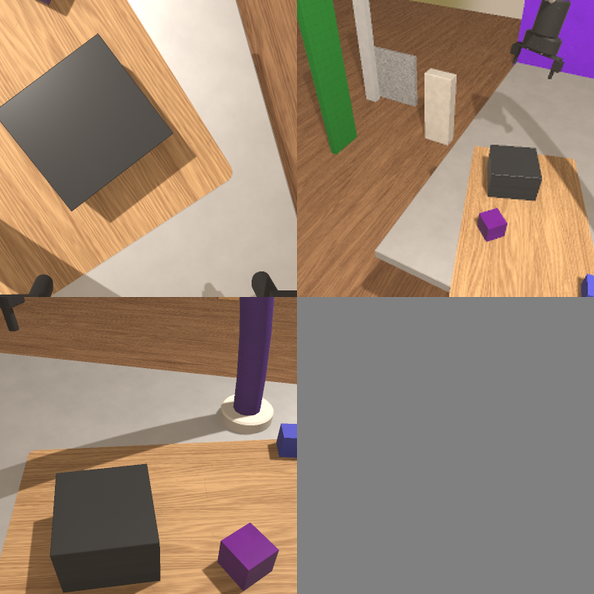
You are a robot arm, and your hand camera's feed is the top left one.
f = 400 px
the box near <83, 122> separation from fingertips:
22.2 cm
